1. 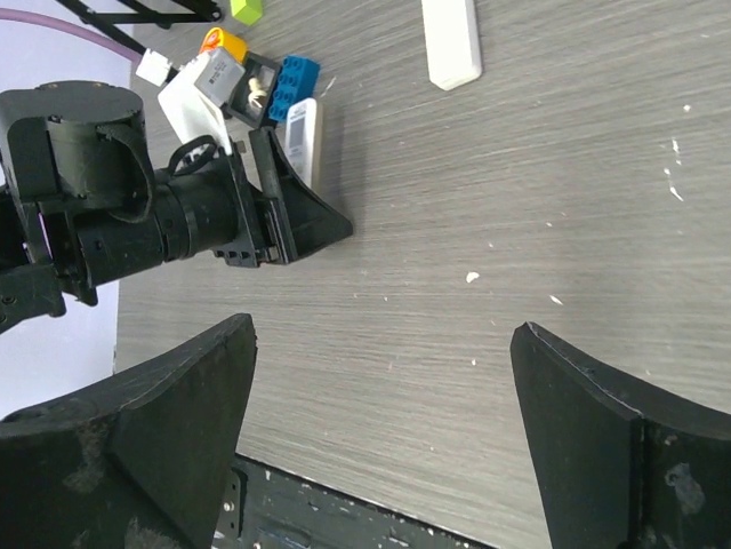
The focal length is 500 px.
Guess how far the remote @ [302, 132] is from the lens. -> About 0.469 meters
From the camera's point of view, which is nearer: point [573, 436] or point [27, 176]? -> Point [573, 436]
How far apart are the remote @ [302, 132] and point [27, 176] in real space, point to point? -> About 0.249 meters
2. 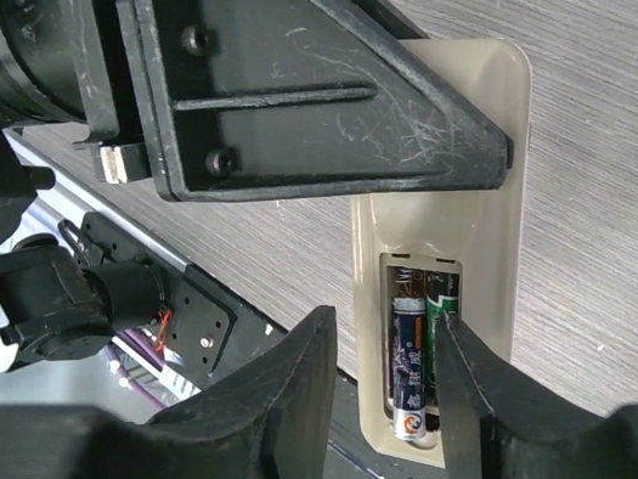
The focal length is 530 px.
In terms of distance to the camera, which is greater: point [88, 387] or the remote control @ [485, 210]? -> Point [88, 387]
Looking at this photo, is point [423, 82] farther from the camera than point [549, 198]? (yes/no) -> No
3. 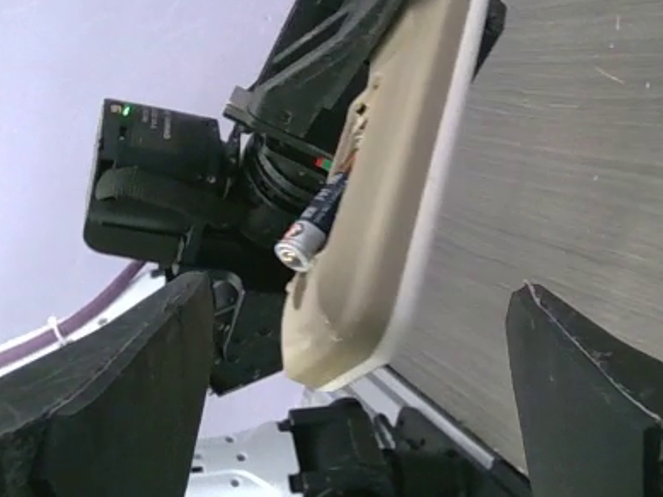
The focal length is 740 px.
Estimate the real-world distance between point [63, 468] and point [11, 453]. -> About 0.012 meters
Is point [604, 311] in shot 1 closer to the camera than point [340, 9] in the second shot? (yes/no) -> No
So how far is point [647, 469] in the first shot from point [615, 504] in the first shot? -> About 0.014 meters
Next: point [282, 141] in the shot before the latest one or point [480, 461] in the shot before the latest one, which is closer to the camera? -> Point [480, 461] in the shot before the latest one
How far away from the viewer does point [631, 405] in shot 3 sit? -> About 0.084 meters
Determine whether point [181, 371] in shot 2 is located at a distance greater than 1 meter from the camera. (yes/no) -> No
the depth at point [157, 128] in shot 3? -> About 0.334 meters
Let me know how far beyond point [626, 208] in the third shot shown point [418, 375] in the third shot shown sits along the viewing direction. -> About 0.190 meters
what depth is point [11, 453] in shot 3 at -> About 0.071 meters
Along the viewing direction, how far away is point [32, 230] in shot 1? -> About 0.281 meters
